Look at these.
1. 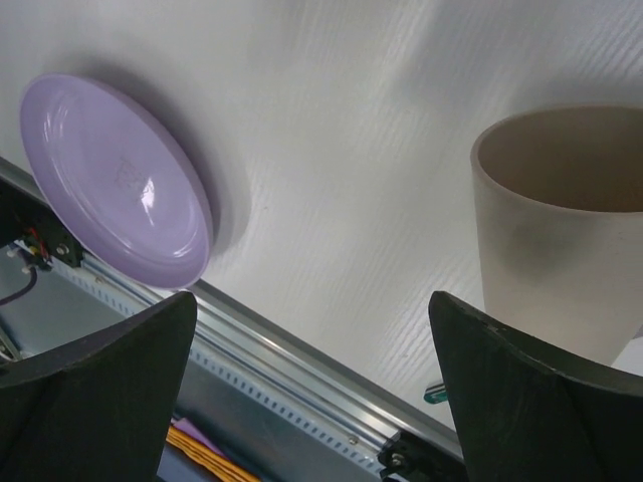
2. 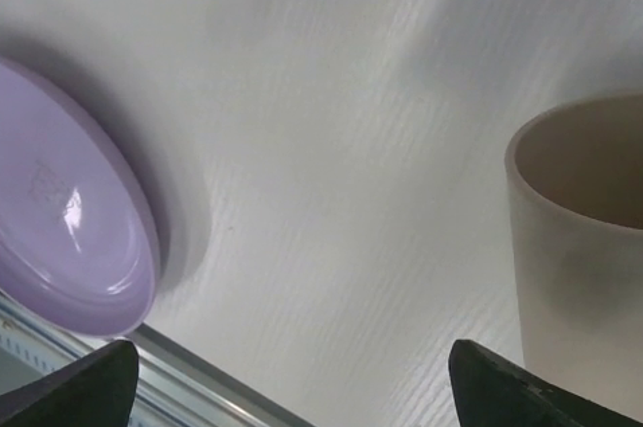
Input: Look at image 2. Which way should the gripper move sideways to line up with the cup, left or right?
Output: right
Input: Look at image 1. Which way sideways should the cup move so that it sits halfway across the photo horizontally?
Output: left
